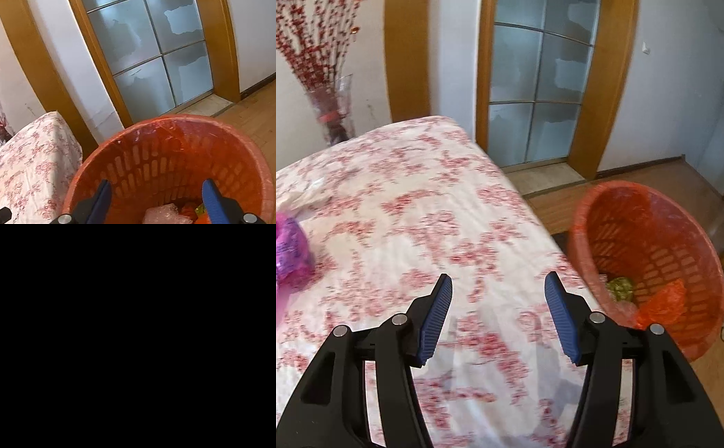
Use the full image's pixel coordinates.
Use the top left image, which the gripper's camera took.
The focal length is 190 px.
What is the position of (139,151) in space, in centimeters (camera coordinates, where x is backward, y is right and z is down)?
(-33.7, 0.3, 7.2)

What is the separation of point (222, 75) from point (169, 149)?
4.658 feet

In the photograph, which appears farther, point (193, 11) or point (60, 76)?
point (193, 11)

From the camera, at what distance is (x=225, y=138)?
9.72 inches

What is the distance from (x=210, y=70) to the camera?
163.7cm

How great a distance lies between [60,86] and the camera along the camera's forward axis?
0.930 m

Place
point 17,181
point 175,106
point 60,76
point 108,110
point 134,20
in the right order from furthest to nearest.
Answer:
1. point 175,106
2. point 134,20
3. point 108,110
4. point 60,76
5. point 17,181

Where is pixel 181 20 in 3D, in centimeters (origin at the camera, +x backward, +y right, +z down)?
(-136.1, 33.1, -77.1)

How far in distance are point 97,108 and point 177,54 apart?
0.823 metres

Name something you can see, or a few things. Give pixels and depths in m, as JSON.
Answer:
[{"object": "bin", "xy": [264, 170], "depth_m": 0.162}]

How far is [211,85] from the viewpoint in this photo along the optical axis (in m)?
1.727

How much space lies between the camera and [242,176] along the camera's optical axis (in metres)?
0.227

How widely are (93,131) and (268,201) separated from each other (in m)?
1.067

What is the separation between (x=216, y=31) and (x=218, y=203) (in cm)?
153.0

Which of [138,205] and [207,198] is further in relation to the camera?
[138,205]

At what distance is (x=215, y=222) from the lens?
7.7 centimetres

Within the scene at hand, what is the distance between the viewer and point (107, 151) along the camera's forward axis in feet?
1.019

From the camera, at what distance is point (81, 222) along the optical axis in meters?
0.072
